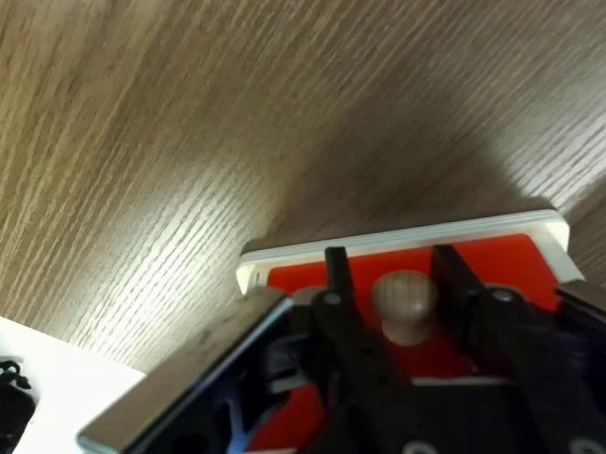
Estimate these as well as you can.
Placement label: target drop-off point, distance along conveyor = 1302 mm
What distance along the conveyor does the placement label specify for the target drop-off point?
The label specifies a distance of 1302 mm along the conveyor.

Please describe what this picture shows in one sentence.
A black robotic gripper is positioned around a round wooden knob on a red panel with a pale border, above a brown wood-grain surface.

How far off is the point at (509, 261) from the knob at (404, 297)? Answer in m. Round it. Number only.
0.05

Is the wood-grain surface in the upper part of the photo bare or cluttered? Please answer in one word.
Bare

